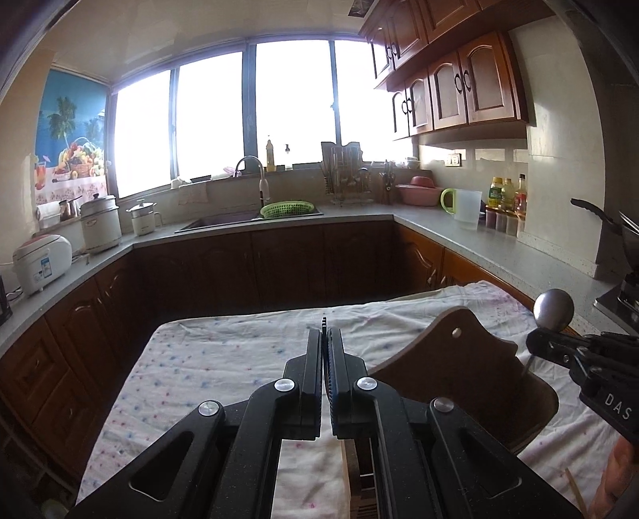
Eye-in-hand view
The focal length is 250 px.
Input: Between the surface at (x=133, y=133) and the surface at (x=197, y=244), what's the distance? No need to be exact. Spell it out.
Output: Fifty-nine inches.
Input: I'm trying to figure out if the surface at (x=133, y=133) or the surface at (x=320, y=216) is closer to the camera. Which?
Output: The surface at (x=320, y=216).
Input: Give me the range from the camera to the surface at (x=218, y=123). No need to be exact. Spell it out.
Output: Sixty inches.
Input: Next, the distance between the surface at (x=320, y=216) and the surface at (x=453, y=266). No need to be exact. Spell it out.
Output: Twenty-seven inches.
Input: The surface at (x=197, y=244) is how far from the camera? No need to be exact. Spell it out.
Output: Forty-three inches.
